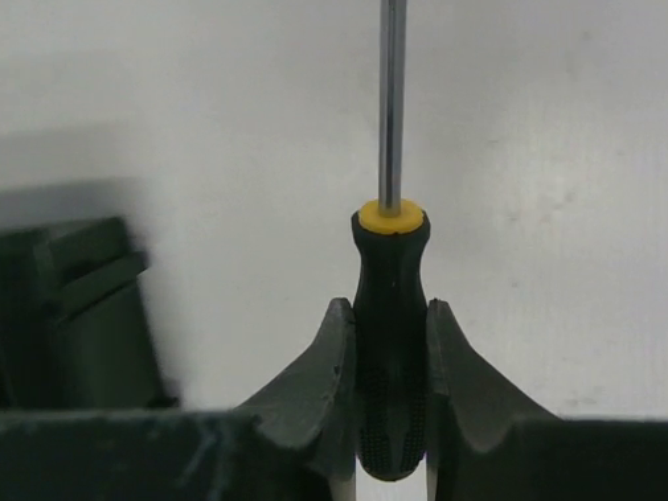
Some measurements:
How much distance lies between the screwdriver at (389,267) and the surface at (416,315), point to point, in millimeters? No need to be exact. 13 mm
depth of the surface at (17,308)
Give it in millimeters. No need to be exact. 265 mm
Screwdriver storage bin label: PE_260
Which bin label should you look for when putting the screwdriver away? Bin PE_260
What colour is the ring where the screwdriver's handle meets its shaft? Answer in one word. Yellow
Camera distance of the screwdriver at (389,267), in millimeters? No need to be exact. 126 mm
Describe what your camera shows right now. My gripper is holding a screwdriver by its handle, with the metal shaft pointing away from me. Below is a pale, slightly marked surface, and a blurry dark boxy object sits at the left.
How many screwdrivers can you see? There is one screwdriver.
